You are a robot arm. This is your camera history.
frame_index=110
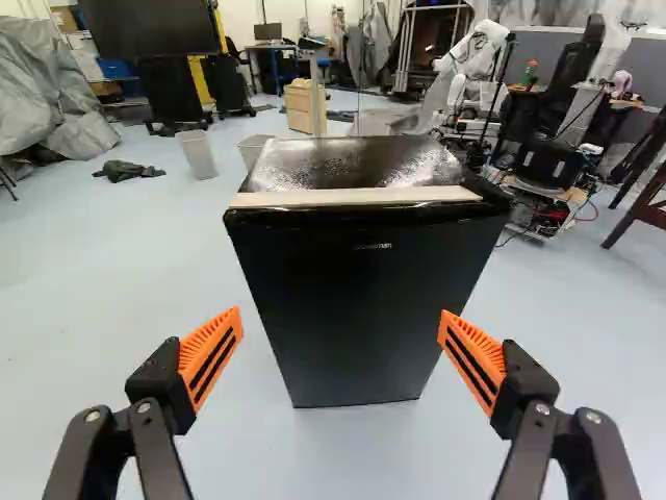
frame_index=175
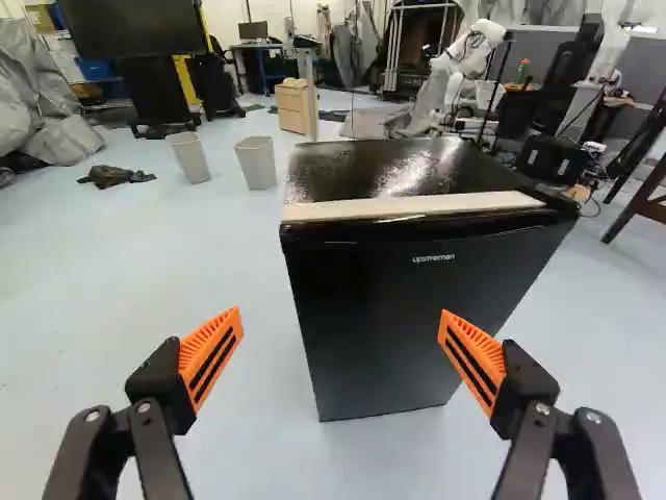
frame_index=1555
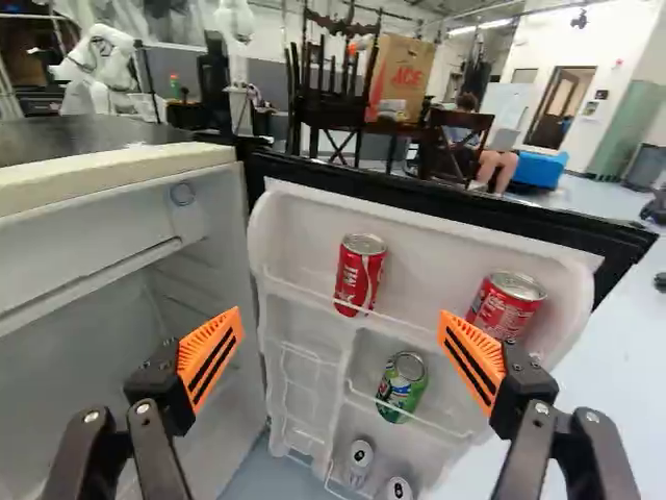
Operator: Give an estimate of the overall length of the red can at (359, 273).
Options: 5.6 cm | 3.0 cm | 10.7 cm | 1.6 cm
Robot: 10.7 cm
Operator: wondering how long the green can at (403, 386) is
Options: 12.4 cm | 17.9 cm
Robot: 12.4 cm
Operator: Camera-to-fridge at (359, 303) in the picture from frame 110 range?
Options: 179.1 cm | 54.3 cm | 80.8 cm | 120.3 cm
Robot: 54.3 cm
